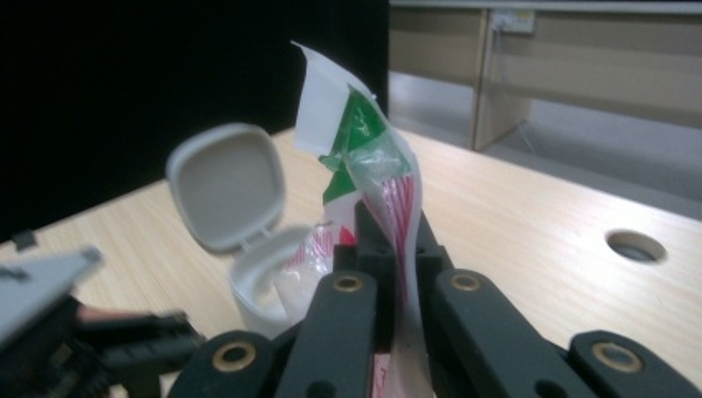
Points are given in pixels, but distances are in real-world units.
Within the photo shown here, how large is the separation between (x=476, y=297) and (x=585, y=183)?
1803 mm

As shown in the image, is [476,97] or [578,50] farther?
[476,97]

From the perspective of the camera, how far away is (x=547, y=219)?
1.338 feet

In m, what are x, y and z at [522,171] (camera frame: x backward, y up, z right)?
(-0.496, 0.038, 0.238)

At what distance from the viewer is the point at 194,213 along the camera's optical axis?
0.720ft

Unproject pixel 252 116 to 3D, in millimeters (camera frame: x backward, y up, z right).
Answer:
(-941, 214, -256)

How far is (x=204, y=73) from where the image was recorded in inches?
32.41

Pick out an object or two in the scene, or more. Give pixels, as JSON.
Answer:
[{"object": "film", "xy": [389, 191]}]

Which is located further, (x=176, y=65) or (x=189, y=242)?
(x=176, y=65)

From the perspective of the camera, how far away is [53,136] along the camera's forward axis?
67.1 centimetres

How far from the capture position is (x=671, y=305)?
0.301 meters

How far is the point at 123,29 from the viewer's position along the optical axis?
69.3 centimetres

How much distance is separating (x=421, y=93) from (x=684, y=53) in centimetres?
120.3

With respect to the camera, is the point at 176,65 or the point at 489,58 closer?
the point at 176,65

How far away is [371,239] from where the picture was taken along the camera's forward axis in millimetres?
84

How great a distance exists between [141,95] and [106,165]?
0.163 m

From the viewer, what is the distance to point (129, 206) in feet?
1.675

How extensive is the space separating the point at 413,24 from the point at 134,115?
54.24 inches
